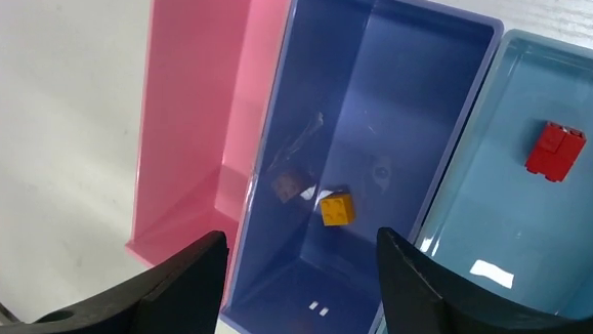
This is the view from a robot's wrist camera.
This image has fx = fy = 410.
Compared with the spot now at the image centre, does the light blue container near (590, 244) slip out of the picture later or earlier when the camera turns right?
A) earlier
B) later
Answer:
B
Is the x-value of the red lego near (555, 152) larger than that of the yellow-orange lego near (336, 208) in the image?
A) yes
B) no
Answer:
A
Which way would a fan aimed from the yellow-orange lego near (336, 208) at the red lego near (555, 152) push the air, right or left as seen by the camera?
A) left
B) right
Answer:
B
